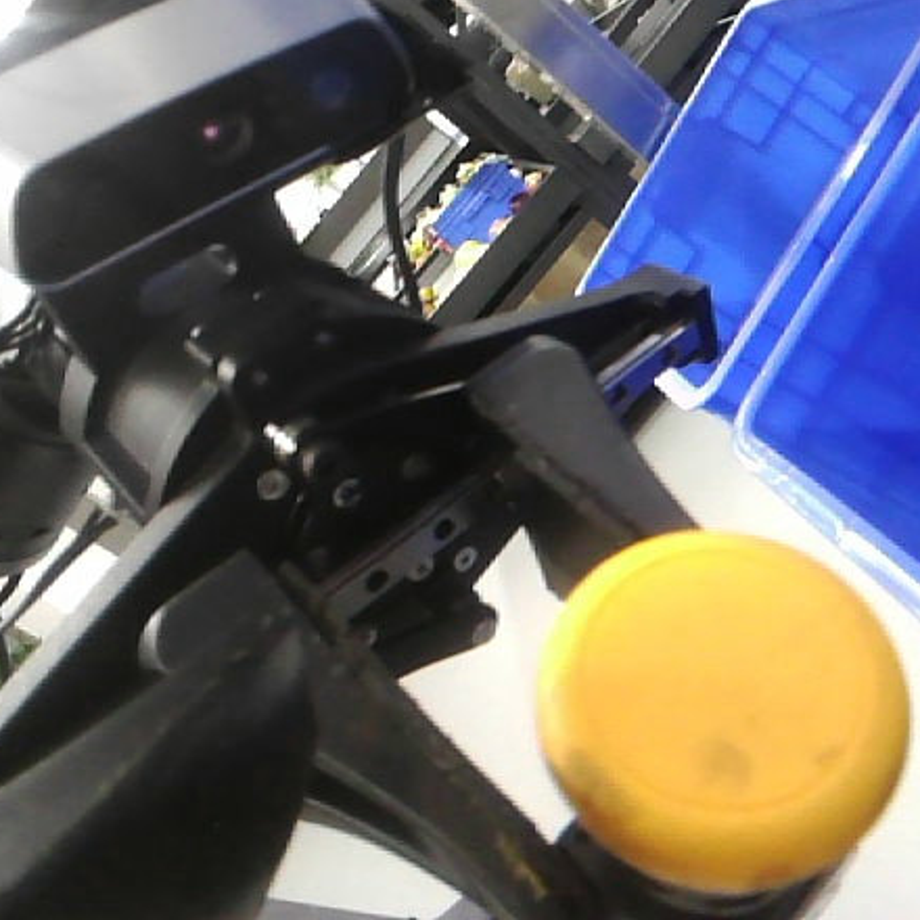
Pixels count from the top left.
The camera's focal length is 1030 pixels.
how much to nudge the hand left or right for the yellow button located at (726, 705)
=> 0.8 centimeters to the right
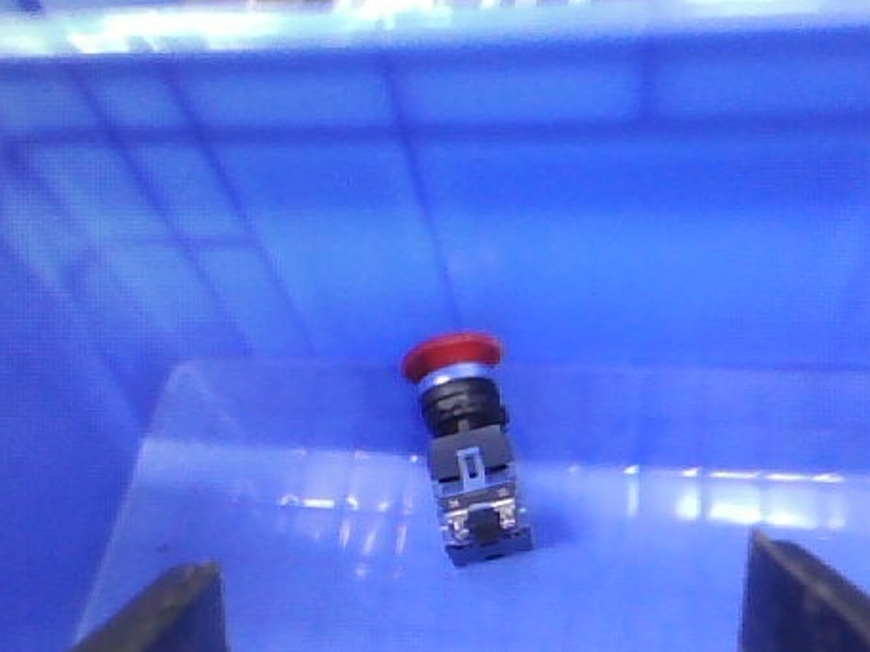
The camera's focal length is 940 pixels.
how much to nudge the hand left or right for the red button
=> 1.1 centimeters to the left
